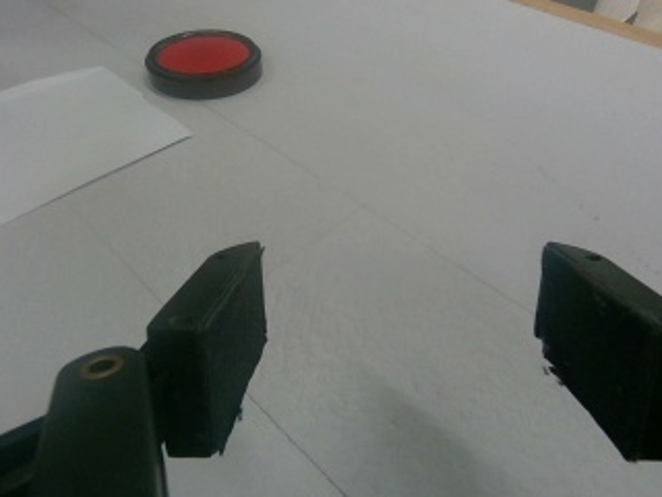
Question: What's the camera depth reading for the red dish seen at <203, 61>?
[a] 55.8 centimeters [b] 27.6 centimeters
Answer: b

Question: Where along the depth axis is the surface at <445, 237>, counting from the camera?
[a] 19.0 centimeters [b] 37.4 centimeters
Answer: a

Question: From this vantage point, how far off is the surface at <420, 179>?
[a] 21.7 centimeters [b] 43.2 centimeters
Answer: a

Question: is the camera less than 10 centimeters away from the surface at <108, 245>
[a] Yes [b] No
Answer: b

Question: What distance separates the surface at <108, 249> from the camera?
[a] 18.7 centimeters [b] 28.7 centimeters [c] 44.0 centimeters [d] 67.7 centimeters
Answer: a

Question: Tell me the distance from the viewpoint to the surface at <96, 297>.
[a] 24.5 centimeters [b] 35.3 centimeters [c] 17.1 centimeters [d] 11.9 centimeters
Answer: c

